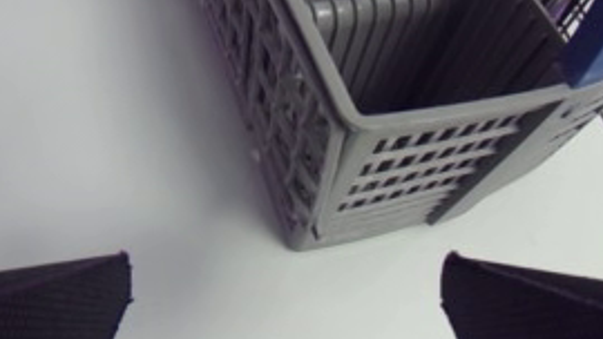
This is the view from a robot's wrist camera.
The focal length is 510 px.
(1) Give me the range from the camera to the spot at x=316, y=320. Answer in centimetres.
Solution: I'd estimate 20.5 cm.
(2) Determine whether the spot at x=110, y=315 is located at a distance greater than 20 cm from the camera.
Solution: no
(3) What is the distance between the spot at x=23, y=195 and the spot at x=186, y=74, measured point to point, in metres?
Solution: Close to 0.100 m.
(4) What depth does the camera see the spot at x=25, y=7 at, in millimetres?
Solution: Around 252 mm.
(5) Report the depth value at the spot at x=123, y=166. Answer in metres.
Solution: It's roughly 0.222 m from the lens.
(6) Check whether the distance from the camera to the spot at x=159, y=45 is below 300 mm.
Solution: yes
